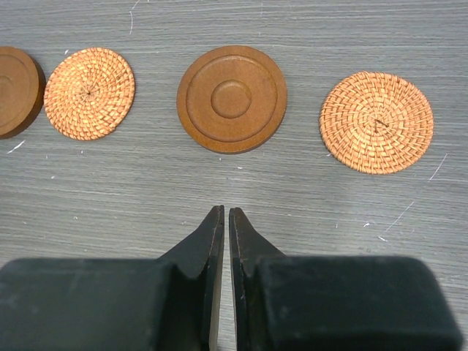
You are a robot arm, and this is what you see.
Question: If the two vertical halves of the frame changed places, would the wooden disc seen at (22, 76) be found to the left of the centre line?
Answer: No.

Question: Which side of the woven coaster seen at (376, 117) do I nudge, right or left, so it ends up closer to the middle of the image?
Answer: Right.

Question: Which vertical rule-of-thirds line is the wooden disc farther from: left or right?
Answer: Right.

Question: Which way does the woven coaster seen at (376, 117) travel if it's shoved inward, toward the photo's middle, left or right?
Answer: Left.

